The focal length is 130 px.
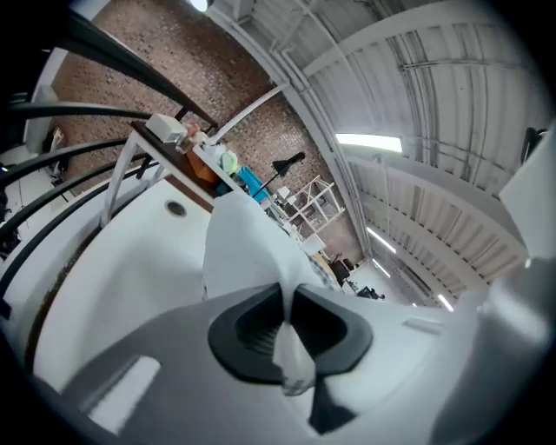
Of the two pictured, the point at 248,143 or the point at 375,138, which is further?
the point at 248,143

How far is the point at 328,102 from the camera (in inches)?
81.28

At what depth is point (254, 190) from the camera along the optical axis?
3.323ft

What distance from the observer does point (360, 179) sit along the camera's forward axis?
328.9 cm

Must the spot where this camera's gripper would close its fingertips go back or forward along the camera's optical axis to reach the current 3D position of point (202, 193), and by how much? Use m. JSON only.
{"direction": "forward", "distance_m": 0.467}

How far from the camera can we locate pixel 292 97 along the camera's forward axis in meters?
2.110

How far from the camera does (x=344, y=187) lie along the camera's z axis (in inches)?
143.12

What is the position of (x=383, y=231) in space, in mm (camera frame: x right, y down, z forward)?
(3656, 468, 4007)

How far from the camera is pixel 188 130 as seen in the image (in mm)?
632

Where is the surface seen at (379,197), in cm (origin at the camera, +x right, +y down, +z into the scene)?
(266.7, -57.1, 308.4)

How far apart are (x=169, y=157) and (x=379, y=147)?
2.115 metres

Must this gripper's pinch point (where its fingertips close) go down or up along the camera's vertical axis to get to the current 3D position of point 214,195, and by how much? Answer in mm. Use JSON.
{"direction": "up", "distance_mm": 171}

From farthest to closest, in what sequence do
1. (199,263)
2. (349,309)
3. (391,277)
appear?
(391,277), (199,263), (349,309)

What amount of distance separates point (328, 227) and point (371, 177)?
209.1 cm

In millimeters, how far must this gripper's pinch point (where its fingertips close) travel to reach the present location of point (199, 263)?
249

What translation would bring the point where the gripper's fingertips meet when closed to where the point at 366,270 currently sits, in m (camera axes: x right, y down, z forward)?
(3.768, 2.277, 4.935)

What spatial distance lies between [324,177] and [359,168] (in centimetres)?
95.0

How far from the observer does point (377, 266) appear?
15.991 feet

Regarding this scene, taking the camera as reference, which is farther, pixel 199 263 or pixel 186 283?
pixel 199 263

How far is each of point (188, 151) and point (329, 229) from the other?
443.8 centimetres

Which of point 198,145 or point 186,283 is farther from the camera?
point 198,145

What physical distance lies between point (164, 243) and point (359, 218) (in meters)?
5.045

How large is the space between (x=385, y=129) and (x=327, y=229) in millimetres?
3350

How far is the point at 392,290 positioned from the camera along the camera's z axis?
154.68 inches

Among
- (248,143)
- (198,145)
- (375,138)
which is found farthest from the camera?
(248,143)

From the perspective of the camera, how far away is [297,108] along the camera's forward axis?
88.77 inches

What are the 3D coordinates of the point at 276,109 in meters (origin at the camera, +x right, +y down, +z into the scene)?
(-0.096, -2.209, 2.193)
